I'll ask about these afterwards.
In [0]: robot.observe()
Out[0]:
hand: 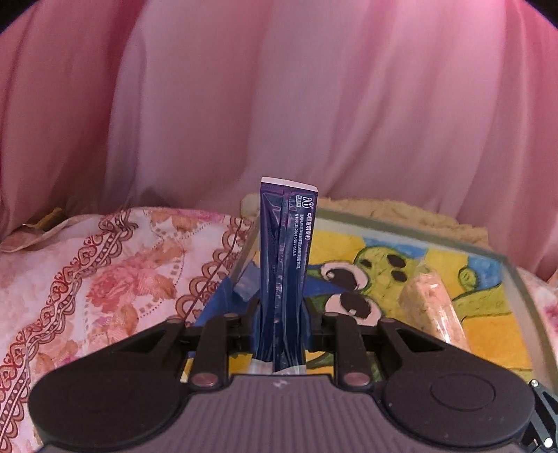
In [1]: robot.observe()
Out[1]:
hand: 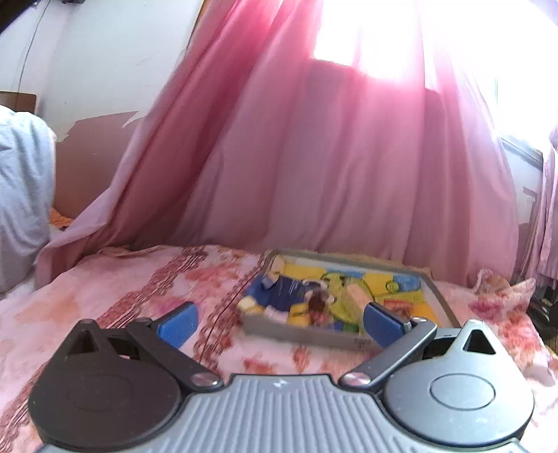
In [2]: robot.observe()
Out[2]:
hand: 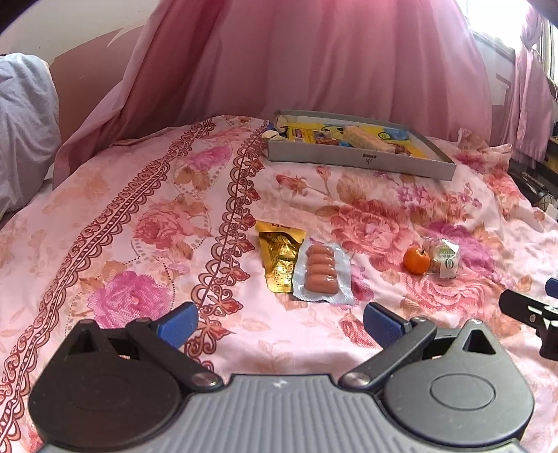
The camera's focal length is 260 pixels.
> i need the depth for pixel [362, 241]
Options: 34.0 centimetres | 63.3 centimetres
34.0 centimetres
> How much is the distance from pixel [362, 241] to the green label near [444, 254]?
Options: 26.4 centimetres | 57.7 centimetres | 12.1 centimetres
12.1 centimetres
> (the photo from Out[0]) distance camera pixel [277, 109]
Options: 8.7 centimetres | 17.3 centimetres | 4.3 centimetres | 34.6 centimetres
34.6 centimetres
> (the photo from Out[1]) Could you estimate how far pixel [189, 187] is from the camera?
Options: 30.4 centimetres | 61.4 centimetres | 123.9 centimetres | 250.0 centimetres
61.4 centimetres
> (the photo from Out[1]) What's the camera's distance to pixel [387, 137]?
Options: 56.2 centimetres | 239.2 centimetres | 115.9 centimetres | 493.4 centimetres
56.2 centimetres
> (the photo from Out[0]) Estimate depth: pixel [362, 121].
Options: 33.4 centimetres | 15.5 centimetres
33.4 centimetres
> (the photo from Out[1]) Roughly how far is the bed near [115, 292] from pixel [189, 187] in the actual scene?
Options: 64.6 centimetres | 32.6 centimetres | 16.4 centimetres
32.6 centimetres
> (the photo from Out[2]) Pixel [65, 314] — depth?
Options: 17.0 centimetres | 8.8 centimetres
17.0 centimetres
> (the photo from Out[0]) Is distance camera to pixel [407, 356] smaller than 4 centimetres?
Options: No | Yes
No
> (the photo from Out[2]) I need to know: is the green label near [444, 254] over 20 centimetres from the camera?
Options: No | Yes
Yes
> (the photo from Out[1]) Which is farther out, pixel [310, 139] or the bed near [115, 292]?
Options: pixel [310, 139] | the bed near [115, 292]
pixel [310, 139]
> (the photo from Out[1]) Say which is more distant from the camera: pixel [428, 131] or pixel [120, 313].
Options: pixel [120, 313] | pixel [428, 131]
pixel [428, 131]
